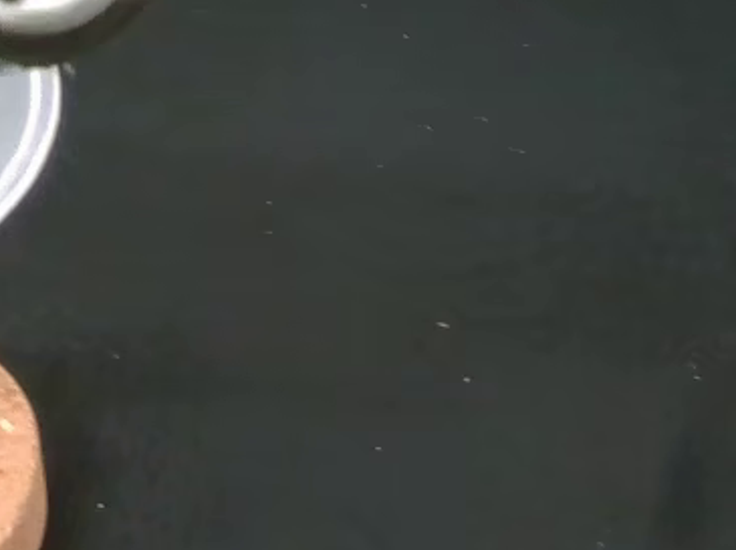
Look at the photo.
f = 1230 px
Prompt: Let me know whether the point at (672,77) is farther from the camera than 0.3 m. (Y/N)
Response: Y

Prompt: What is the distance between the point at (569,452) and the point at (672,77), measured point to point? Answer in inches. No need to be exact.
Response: 7 in

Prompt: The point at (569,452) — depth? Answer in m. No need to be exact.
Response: 0.34 m

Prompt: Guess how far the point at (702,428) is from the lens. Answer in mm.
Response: 352 mm

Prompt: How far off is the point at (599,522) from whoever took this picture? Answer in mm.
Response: 328 mm

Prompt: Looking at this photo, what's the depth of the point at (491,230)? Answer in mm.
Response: 388 mm

